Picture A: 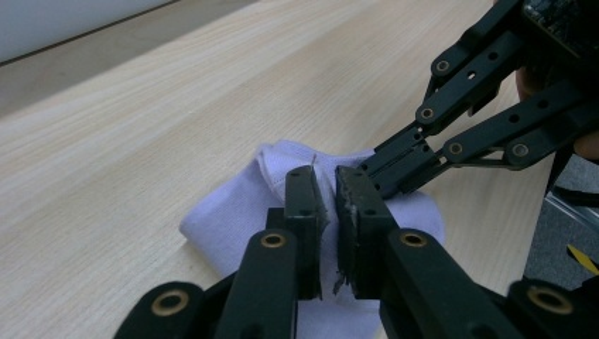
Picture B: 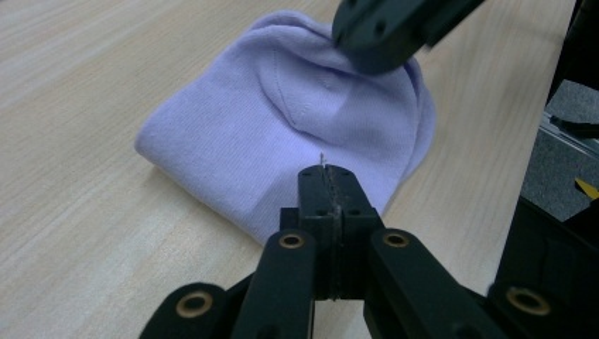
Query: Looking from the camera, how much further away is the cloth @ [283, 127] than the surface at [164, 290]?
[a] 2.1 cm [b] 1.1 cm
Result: a
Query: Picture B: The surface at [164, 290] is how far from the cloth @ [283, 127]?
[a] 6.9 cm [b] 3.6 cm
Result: a
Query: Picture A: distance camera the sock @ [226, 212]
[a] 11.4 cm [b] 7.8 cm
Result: a
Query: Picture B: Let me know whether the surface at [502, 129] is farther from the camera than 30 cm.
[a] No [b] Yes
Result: a
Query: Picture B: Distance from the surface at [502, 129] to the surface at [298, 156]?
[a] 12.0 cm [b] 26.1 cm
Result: a
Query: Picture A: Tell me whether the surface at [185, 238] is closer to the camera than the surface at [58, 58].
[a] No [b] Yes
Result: b
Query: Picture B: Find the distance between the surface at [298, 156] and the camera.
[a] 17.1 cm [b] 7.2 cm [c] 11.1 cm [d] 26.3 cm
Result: c
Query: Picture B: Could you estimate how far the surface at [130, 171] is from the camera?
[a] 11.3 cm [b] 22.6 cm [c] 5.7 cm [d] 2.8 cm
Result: a
